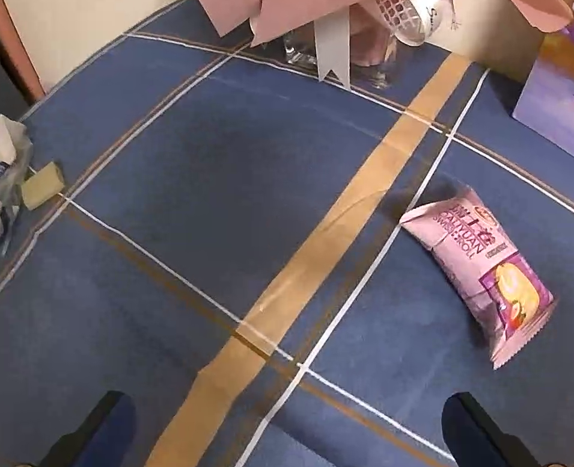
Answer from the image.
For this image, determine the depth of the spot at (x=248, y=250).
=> approx. 0.234 metres
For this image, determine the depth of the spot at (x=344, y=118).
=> approx. 0.298 metres
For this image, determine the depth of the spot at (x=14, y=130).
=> approx. 0.294 metres
